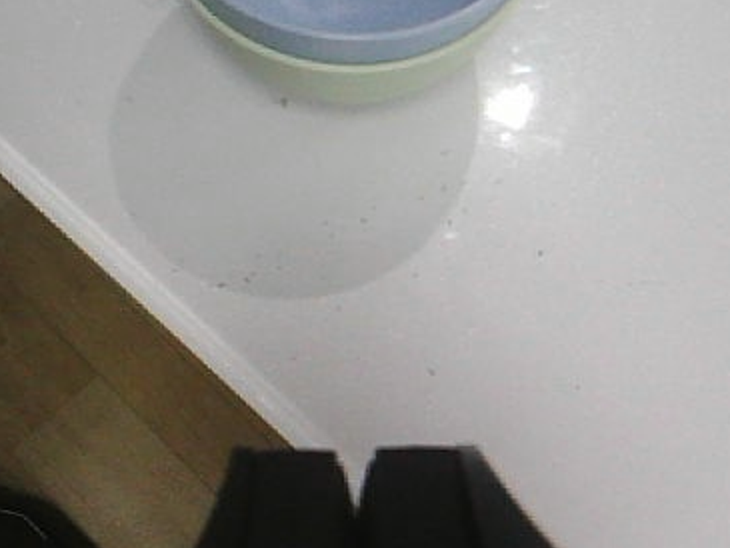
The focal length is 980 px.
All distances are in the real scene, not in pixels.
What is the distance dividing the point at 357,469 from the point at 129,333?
33.50 inches

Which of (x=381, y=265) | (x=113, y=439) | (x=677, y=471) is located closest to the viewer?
(x=677, y=471)

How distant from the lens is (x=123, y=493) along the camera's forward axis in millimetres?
1066

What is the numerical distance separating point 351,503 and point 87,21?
1.087 ft

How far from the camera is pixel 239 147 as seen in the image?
0.371m

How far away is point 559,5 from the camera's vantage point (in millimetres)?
405

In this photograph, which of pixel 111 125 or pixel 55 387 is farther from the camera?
pixel 55 387

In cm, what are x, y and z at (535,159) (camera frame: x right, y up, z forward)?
(6.5, 4.4, 37.6)

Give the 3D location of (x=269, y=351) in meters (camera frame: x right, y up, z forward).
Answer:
(-0.033, -0.027, 0.340)

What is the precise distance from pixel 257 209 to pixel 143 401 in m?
0.791

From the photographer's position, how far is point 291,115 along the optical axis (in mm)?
378

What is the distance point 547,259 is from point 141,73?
0.562 ft

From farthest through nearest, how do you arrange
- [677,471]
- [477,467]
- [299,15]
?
[299,15] → [677,471] → [477,467]

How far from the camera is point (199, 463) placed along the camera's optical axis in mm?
1084

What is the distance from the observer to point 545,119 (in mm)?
383

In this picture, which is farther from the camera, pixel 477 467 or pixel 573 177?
pixel 573 177

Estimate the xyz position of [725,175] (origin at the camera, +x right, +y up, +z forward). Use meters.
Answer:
(0.136, 0.038, 0.378)

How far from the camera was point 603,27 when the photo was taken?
402mm

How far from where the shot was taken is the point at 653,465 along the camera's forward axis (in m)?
0.334

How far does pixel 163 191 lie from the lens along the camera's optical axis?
1.187 ft

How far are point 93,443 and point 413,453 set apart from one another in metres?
1.037

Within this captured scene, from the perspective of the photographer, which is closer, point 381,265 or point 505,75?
point 381,265

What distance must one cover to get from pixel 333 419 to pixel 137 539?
0.787 meters
